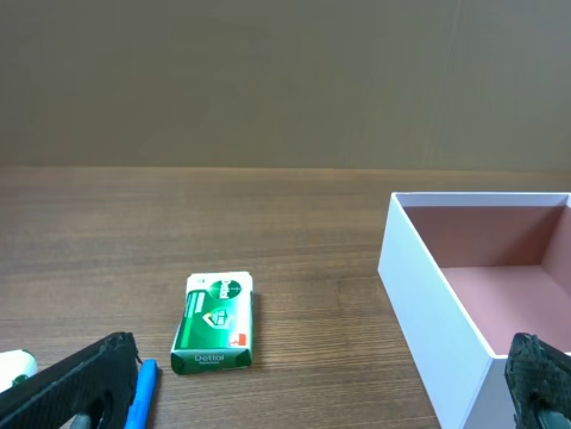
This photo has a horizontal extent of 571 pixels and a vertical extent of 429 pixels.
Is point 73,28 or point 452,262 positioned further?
point 73,28

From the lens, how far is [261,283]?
385 mm

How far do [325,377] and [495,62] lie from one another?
0.519 meters

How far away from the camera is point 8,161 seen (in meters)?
0.608

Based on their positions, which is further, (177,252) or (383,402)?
(177,252)

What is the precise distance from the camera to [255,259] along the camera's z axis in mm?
418

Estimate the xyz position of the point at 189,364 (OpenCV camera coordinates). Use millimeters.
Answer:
(-69, 109, 289)

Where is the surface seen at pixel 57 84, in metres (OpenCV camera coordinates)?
(-0.306, -0.177, 0.552)

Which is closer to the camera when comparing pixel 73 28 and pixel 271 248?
pixel 271 248

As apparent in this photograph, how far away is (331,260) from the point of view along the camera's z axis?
416 mm

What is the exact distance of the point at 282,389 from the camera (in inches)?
11.10

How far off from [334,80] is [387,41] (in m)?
0.090

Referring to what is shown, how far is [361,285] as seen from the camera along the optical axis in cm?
38.1

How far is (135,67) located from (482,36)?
48.9 centimetres

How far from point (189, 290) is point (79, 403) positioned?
0.854 feet

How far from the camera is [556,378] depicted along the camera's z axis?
0.070 meters

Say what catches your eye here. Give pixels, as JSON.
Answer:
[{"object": "pen", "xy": [138, 393]}]

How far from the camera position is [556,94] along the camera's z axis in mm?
572
